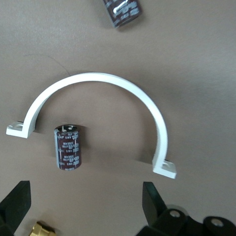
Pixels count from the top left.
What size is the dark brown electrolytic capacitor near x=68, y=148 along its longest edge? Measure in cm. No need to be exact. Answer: 5 cm
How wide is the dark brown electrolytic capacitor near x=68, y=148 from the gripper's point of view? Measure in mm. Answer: 27 mm
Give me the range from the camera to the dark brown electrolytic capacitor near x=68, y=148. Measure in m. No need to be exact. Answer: 0.21 m
